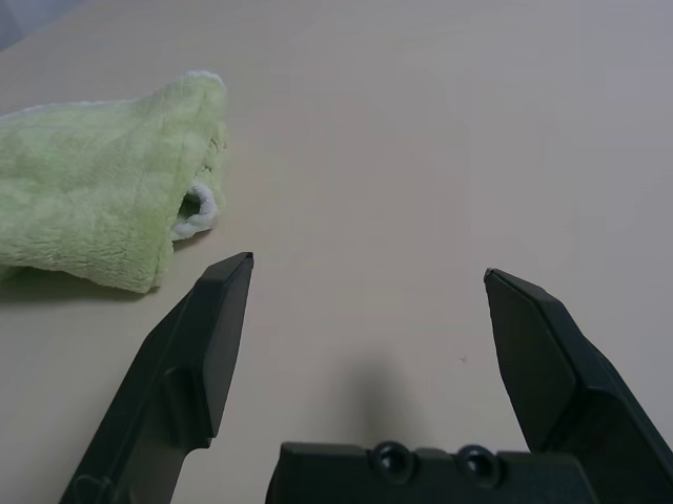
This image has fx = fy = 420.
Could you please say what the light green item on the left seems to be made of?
Soft, fluffy fabric
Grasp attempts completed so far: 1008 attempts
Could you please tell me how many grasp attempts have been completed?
So far, 1008 attempts have been completed.
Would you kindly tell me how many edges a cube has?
Twelve edges
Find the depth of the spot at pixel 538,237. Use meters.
The spot at pixel 538,237 is at a depth of 0.196 m.
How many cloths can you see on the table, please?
There is one cloth in view.
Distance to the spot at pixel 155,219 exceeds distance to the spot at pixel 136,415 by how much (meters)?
Along the viewing axis, the spot at pixel 155,219 lies beyond the spot at pixel 136,415 by 0.111 m.
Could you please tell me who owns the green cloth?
Sorry, the photo can't show that.
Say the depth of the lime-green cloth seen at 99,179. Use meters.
Relative to the camera, the lime-green cloth seen at 99,179 sits at a depth of 0.188 m.
